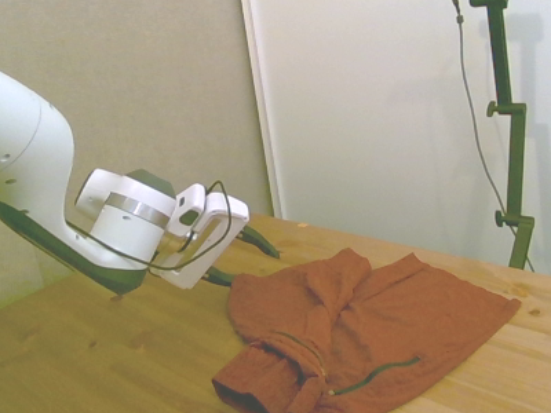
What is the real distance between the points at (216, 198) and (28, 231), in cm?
31.9
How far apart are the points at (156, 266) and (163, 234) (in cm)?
18.5
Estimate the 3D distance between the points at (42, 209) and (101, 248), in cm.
13.4
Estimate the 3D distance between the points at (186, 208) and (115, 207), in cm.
13.3
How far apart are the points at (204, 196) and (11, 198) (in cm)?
32.6
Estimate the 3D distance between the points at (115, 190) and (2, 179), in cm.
21.0
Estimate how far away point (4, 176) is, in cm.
57.8
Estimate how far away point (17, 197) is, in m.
0.599
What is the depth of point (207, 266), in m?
0.944
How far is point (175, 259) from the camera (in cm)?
92.7
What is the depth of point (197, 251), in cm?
92.3
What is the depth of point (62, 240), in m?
0.659
